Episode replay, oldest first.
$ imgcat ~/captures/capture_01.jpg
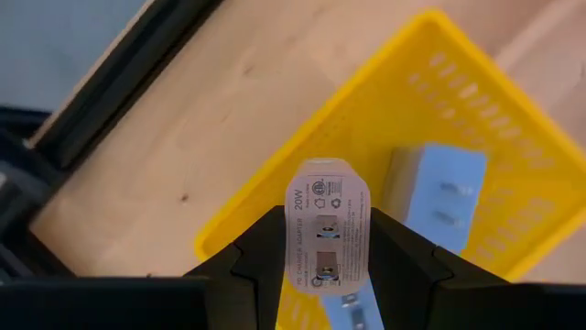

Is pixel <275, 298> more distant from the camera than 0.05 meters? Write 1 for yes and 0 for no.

1

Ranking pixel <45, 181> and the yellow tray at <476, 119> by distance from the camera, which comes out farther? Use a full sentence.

Of the two, pixel <45, 181> and the yellow tray at <476, 119>, the farther is pixel <45, 181>.

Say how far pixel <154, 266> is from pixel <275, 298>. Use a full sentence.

The real-world distance between pixel <154, 266> and pixel <275, 298> is approximately 0.152 meters.

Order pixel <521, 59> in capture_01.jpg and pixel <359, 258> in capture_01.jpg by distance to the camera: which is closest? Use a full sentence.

Of pixel <521, 59> in capture_01.jpg and pixel <359, 258> in capture_01.jpg, the one in front from the camera's view is pixel <359, 258> in capture_01.jpg.

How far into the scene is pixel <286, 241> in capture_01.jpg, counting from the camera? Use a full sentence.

The estimated depth of pixel <286, 241> in capture_01.jpg from the camera is 0.095 meters.

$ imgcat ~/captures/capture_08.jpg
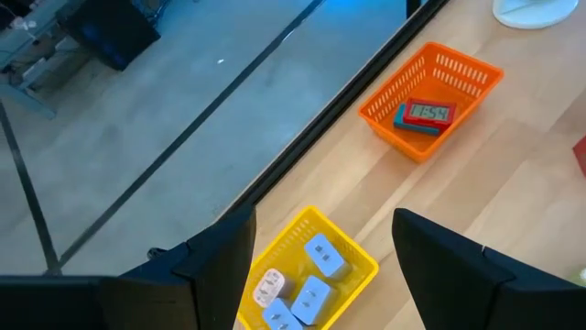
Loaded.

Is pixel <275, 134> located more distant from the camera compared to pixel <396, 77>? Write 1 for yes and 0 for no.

1

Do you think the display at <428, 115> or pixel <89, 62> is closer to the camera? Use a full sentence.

Between the display at <428, 115> and pixel <89, 62>, the one closer to the camera is the display at <428, 115>.

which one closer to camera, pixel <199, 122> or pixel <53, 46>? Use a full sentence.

When pixel <199, 122> and pixel <53, 46> are compared by distance to the camera, the closer is pixel <199, 122>.

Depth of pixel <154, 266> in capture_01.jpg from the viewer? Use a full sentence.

From where the picture was taken, pixel <154, 266> in capture_01.jpg is about 0.201 meters away.

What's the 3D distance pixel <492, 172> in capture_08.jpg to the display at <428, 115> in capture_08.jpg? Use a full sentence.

Measured point to point, pixel <492, 172> in capture_08.jpg and the display at <428, 115> in capture_08.jpg are 0.105 meters apart.

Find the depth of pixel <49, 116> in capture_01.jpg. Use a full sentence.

Pixel <49, 116> in capture_01.jpg has a depth from the camera of 0.186 meters.

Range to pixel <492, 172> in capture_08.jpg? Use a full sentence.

Seen from the camera, pixel <492, 172> in capture_08.jpg lies at a depth of 0.370 meters.

